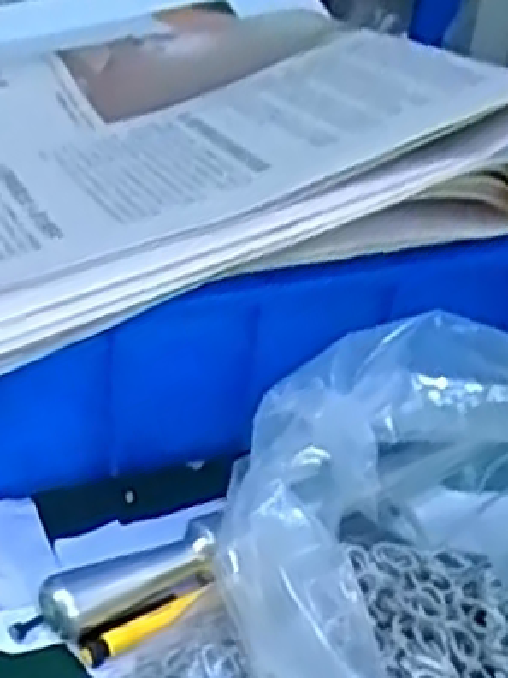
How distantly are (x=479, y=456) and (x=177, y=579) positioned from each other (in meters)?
0.107

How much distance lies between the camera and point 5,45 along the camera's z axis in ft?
1.690

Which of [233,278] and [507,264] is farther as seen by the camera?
[507,264]

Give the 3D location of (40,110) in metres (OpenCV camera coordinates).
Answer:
(-0.083, -0.086, 0.452)

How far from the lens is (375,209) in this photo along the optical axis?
1.283ft

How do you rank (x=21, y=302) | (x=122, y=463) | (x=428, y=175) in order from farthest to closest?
1. (x=122, y=463)
2. (x=428, y=175)
3. (x=21, y=302)

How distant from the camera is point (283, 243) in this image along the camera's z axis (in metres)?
0.384

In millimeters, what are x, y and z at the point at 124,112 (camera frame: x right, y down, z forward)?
(-51, -87, 462)

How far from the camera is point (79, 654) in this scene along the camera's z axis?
36.0cm

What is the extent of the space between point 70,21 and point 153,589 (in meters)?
0.282

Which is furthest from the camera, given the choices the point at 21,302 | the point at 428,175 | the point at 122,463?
the point at 122,463

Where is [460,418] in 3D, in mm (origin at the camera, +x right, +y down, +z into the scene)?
(66, 26, 376)

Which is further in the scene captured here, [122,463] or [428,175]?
[122,463]

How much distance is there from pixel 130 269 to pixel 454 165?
0.373ft

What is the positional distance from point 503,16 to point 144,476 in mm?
247

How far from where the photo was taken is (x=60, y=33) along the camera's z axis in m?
0.524

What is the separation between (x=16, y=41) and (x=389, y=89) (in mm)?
185

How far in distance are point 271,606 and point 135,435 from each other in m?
0.126

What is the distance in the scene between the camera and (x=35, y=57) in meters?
0.493

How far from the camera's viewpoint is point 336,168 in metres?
0.382

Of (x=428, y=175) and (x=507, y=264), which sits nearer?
(x=428, y=175)

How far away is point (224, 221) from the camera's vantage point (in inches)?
14.65

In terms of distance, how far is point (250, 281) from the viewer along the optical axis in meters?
0.404
